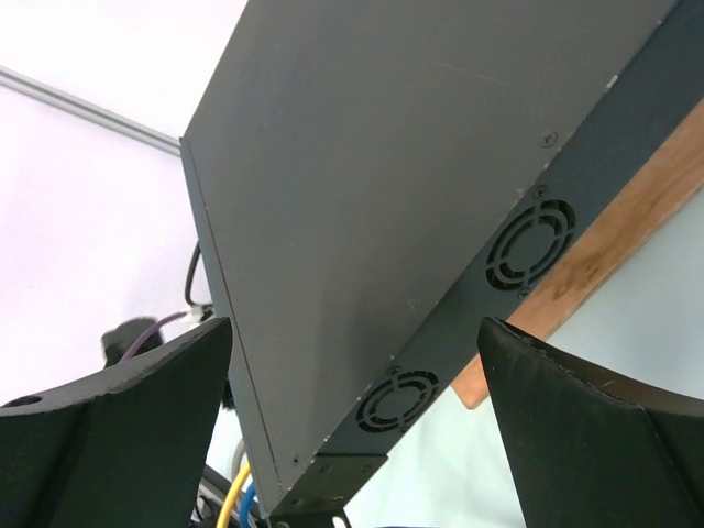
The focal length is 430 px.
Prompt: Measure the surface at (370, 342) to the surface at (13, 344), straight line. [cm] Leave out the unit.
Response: 93.0

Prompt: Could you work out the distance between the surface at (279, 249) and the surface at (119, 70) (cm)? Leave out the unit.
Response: 82.1

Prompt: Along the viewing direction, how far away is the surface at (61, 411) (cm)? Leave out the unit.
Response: 6.8

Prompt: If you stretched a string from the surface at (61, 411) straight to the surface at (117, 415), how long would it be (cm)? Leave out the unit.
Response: 1.4

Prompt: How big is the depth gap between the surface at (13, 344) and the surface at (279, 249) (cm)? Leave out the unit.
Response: 56.6

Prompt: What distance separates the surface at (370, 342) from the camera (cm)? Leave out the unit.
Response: 16.7

